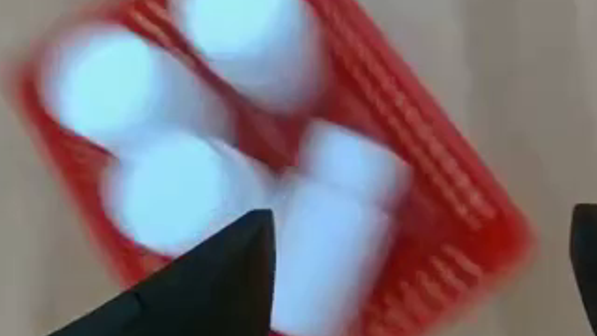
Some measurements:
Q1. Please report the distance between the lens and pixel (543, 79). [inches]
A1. around 9.2 in

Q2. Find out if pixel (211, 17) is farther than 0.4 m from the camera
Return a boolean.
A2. false

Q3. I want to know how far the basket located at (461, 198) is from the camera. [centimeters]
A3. around 20.1 cm

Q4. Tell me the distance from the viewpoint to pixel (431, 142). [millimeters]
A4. around 200 mm

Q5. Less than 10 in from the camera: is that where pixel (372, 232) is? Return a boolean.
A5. true

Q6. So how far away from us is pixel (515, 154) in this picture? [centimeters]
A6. around 23.2 cm

